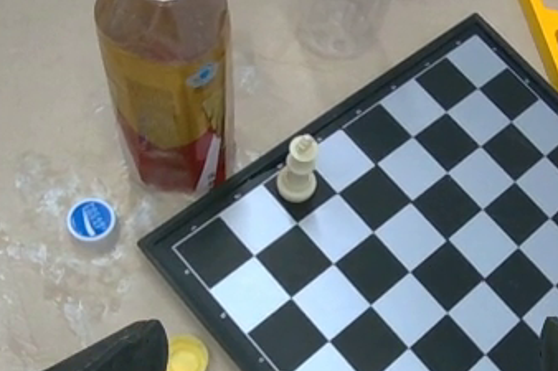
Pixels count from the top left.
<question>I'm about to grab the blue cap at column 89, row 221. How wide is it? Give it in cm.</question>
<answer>2.9 centimeters.</answer>
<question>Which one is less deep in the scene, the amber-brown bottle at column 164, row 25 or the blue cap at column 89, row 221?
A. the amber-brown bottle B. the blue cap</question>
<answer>A</answer>
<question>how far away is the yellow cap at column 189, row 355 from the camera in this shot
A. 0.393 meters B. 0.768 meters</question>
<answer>A</answer>
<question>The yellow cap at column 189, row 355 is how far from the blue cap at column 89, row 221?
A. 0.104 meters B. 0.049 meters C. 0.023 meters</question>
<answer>A</answer>
